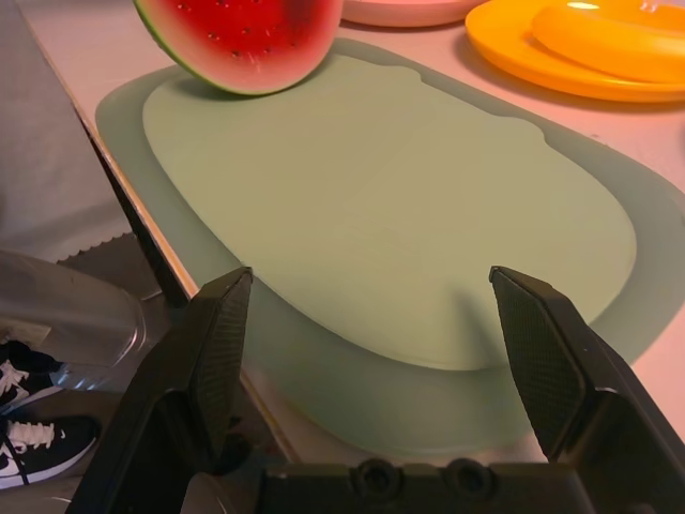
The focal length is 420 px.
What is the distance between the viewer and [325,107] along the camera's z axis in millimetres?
253

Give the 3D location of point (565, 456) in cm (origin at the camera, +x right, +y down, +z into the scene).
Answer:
(4.7, 4.1, 8.5)

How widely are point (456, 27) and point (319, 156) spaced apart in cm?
23.6

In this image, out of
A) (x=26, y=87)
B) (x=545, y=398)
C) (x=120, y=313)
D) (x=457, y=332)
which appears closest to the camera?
(x=545, y=398)

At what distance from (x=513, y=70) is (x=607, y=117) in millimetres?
65

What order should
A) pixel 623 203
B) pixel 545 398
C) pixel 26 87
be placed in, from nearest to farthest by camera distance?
1. pixel 545 398
2. pixel 623 203
3. pixel 26 87

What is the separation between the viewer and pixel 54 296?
1.299ft

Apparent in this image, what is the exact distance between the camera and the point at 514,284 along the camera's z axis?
0.375 feet

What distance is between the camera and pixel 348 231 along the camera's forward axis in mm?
177

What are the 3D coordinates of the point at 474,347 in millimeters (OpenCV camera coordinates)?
(45, 30, 138)

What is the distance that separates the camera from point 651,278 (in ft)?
0.514

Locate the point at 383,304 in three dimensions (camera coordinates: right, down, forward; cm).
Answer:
(1.7, 1.7, 15.1)

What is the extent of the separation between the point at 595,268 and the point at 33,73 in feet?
4.272

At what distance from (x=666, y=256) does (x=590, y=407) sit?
0.406 feet

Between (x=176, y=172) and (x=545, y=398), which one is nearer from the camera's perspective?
(x=545, y=398)

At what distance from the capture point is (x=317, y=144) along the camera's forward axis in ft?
0.739

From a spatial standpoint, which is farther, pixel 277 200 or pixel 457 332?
pixel 277 200

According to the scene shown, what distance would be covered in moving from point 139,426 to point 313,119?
205 mm

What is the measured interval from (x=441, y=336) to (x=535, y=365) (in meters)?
0.044

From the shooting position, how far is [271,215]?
186 mm

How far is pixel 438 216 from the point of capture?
18.3 centimetres

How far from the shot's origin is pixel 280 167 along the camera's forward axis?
8.30 inches

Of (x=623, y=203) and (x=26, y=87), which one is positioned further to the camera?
(x=26, y=87)
